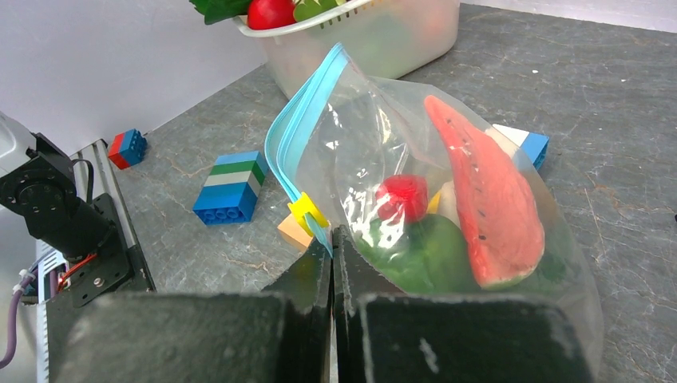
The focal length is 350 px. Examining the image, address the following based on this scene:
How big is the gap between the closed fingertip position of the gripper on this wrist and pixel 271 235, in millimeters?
261

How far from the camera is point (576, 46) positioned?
483 mm

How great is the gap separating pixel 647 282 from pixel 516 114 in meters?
0.231

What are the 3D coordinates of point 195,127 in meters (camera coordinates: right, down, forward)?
(-0.253, -0.117, 0.616)

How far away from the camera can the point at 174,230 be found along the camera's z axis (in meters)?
0.449

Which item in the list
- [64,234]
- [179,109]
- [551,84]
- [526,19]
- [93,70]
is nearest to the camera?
[64,234]

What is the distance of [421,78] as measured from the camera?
1.732 feet

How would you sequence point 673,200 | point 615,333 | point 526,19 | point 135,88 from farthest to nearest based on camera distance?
point 135,88 → point 526,19 → point 673,200 → point 615,333

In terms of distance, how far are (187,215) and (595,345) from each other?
0.449 metres

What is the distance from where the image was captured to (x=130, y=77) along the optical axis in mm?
658

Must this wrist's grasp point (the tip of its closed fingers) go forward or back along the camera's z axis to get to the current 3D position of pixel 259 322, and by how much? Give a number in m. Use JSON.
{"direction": "back", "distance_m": 0.117}

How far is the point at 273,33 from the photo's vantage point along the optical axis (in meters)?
0.414

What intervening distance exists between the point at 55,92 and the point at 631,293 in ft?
2.756

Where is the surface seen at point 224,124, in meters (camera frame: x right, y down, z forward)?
(-0.194, -0.119, 0.596)

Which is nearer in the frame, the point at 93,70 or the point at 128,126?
the point at 93,70

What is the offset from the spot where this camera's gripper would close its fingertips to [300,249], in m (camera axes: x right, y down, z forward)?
(-0.037, 0.044, 0.218)

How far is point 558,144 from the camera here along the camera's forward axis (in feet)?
1.239

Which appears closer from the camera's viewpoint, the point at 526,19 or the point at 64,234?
the point at 64,234

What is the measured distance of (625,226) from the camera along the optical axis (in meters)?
0.298

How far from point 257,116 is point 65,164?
10.83 inches

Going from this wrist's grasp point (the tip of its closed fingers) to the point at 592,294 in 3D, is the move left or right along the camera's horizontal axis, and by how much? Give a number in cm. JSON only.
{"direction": "right", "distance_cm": 20.0}

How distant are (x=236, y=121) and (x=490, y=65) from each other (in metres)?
0.412

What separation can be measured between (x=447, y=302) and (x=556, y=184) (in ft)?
1.229

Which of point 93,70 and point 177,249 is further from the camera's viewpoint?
point 93,70

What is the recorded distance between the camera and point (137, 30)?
628 mm

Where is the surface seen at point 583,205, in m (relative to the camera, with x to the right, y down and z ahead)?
(0.232, 0.012, 0.321)

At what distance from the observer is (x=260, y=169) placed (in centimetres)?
45.8
